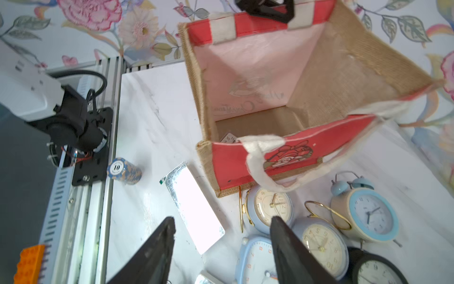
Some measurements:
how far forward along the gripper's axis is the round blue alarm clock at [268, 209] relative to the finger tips 14.1 centimetres.
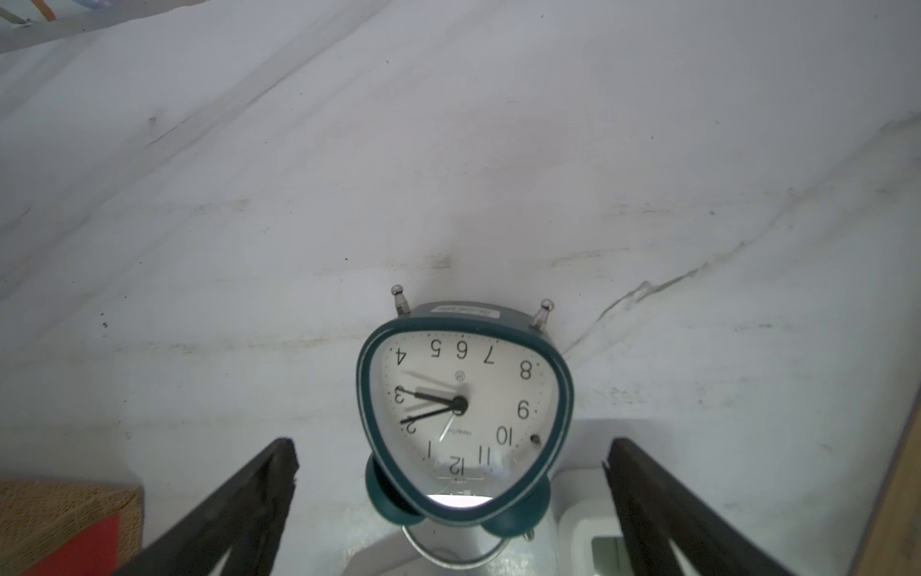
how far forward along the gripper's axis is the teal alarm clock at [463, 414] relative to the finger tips 3.2 centimetres.
